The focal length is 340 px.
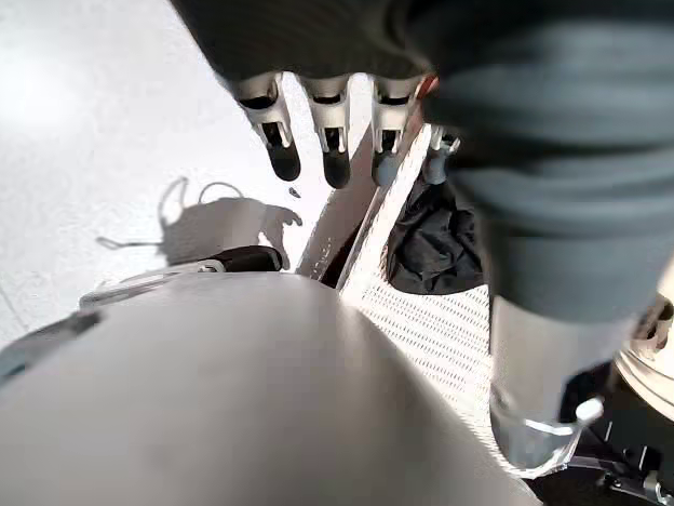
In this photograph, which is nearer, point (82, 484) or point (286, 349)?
point (82, 484)

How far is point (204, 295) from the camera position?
17.6cm

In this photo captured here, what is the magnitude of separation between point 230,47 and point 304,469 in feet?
0.32

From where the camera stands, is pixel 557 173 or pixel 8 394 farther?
pixel 8 394

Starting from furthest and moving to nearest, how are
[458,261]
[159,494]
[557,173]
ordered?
[458,261] → [159,494] → [557,173]

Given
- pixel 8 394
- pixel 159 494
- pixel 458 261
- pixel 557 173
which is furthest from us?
pixel 458 261

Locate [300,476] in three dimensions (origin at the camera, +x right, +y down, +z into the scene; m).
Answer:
(-0.009, 0.053, 0.078)

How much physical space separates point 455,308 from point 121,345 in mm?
393

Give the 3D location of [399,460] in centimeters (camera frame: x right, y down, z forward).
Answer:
(1.7, 5.8, 9.2)

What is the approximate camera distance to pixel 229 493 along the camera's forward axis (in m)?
0.07

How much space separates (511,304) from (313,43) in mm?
66

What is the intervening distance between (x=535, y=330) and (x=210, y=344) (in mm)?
110

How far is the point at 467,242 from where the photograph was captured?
0.36 metres

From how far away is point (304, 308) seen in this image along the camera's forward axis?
6.91 inches

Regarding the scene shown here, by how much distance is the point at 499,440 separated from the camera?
0.10 metres

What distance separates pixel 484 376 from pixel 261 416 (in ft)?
1.55

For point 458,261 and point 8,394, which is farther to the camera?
point 458,261

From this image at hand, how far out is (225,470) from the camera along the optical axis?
0.08 metres

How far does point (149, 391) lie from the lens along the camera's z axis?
4.16 inches

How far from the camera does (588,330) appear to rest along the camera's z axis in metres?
0.07

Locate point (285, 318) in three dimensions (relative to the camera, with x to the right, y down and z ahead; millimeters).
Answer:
(-23, 30, 153)

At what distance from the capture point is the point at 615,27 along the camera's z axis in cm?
4.2

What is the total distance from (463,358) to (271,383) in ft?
1.37
